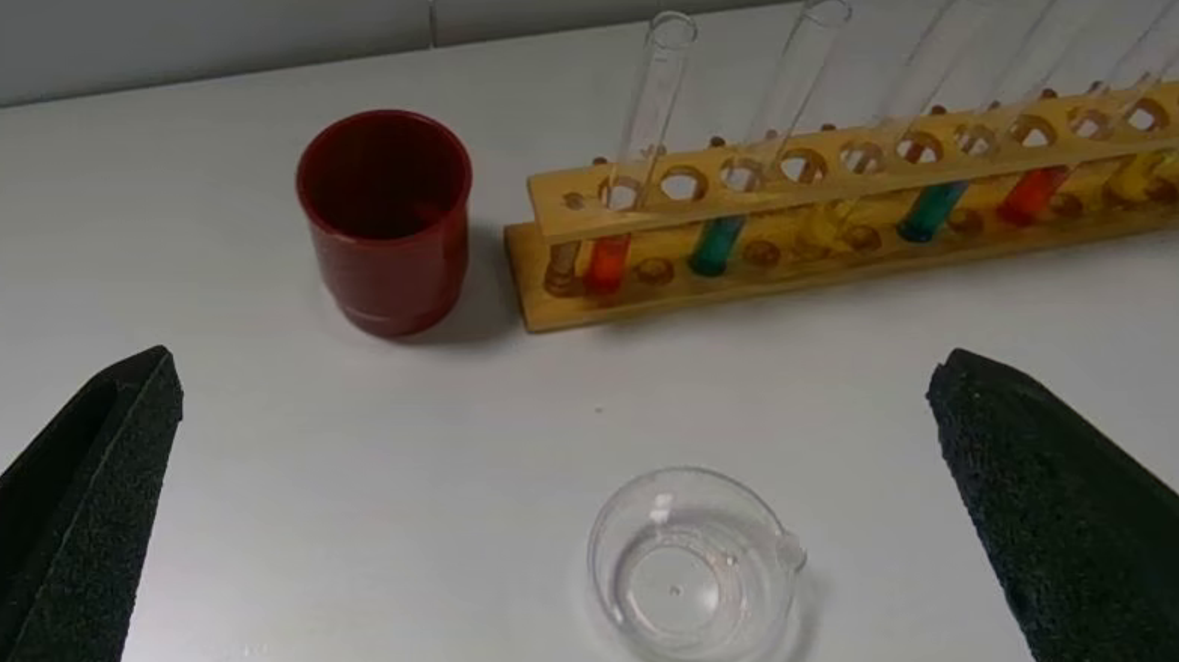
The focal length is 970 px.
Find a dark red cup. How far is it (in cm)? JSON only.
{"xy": [383, 164], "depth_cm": 48.5}
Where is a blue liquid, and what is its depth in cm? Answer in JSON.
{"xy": [723, 229], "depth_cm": 47.0}
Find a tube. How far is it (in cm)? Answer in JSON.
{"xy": [764, 142], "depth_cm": 44.6}
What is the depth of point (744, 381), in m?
0.496
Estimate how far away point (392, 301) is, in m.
0.475
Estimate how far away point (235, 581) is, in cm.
45.2
